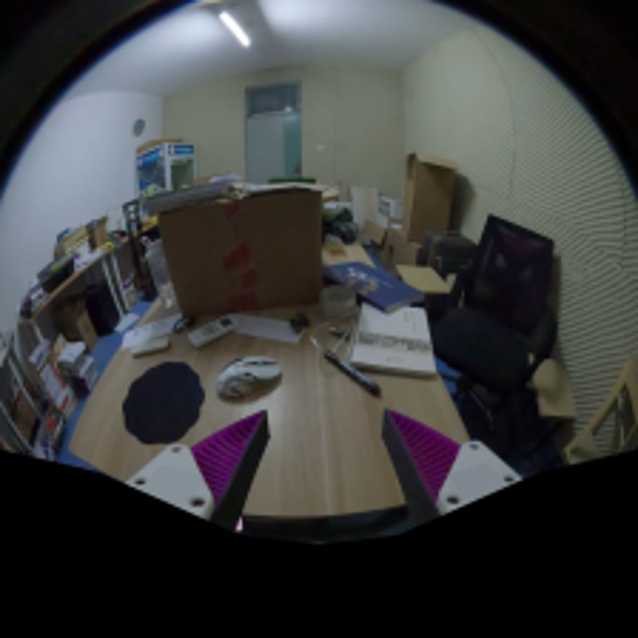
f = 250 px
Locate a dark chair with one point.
(499, 300)
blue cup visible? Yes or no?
No.
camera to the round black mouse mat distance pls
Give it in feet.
The depth is 1.3 feet.
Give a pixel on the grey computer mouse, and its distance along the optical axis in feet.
(252, 374), 1.4 feet
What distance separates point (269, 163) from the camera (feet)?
Roughly 10.6 feet from the viewpoint.
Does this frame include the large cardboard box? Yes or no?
Yes.
